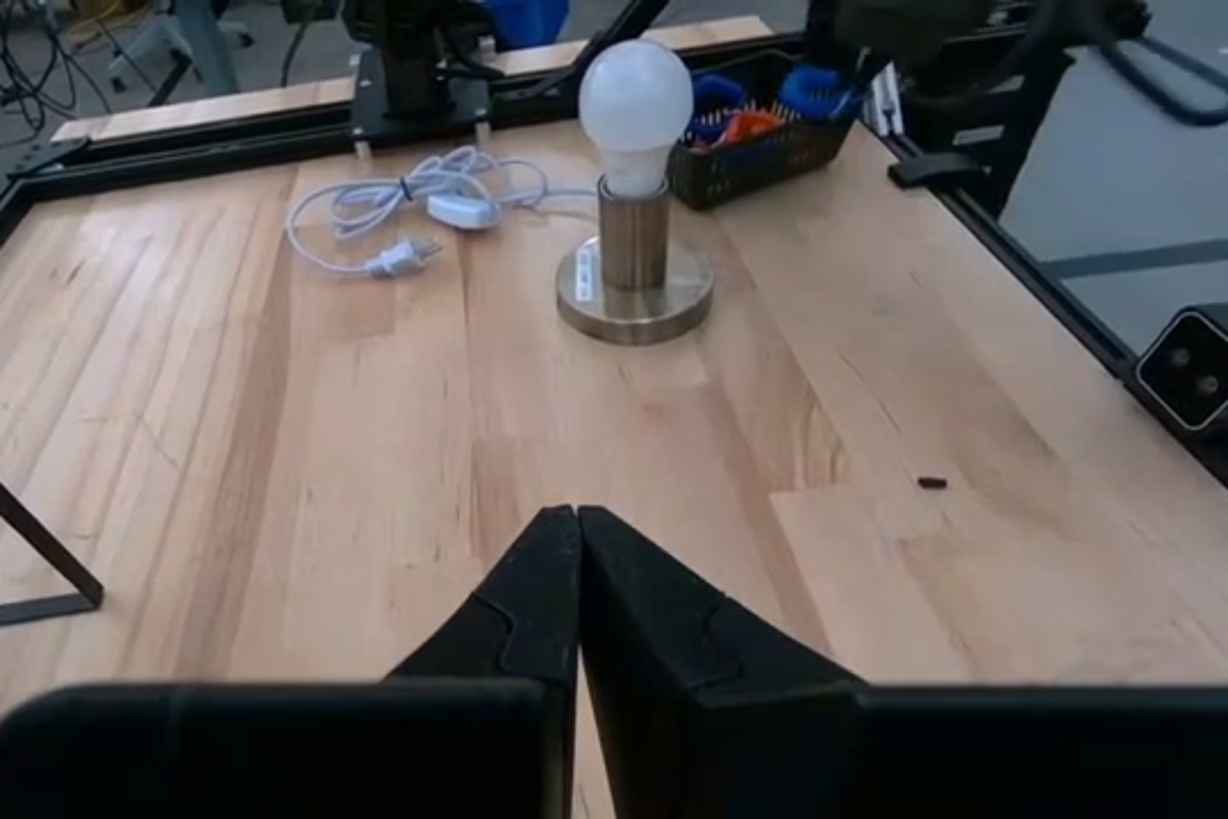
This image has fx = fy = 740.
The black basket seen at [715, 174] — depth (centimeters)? About 51 cm
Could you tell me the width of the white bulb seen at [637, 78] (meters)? About 0.06 m
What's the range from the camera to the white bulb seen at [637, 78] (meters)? About 0.37 m
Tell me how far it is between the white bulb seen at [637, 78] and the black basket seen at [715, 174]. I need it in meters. About 0.16 m
